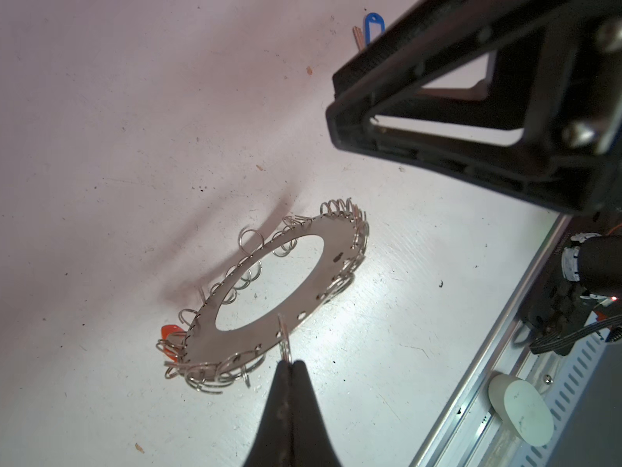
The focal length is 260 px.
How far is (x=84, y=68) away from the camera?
0.21 m

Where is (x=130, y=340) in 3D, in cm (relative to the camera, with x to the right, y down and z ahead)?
(-15.3, 8.4, 21.0)

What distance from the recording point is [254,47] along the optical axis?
0.833 feet

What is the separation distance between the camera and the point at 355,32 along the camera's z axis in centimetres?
28.4

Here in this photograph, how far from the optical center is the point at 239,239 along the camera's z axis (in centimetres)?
23.8

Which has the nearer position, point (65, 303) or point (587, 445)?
point (65, 303)

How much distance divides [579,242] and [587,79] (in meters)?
0.34

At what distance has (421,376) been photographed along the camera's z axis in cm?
28.0

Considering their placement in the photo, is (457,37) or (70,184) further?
(70,184)

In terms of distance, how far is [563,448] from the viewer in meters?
0.32

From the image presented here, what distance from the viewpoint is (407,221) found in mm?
286

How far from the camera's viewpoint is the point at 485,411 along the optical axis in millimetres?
296

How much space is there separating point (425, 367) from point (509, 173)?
0.825 ft

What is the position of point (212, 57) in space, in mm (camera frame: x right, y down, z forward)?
(-96, -159, 242)

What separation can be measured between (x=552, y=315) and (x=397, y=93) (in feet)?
1.18

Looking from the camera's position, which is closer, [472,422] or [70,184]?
[70,184]

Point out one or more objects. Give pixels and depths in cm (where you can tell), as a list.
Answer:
- keyring (278,290)
- blue tag (372,26): 28.9 cm

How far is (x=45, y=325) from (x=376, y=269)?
0.29 metres
